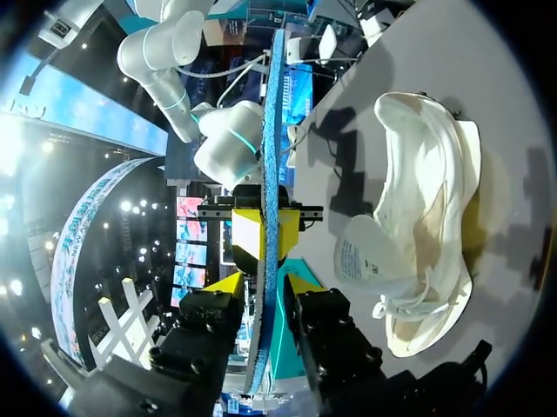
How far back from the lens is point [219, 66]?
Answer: 2.50 meters
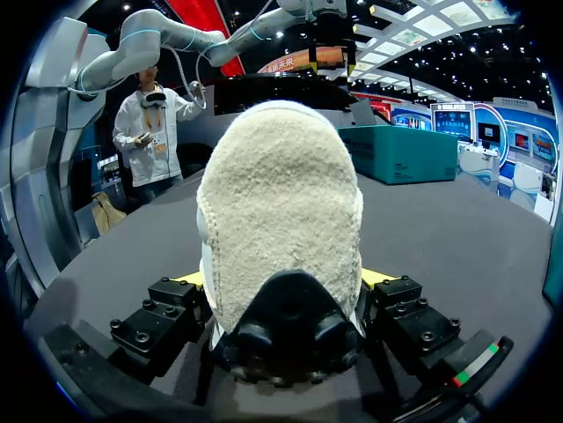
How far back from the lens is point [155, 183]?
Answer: 0.99 meters
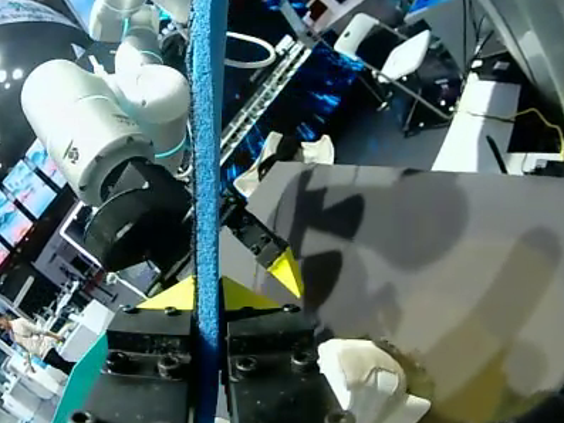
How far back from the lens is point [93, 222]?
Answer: 0.18 meters
